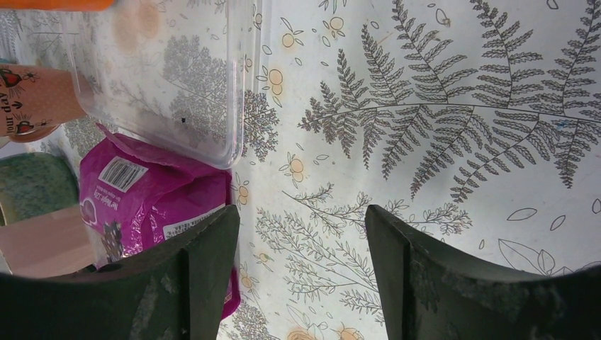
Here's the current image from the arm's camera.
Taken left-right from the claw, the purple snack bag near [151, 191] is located 0.10 meters left.
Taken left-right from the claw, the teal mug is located 0.36 meters left.
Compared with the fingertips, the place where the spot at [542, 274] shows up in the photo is lower.
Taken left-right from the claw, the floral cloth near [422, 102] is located 0.06 meters right.
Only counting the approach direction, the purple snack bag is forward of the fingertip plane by 0.04 meters.
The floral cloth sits 0.15 meters from the camera.
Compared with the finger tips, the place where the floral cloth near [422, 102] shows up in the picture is higher.
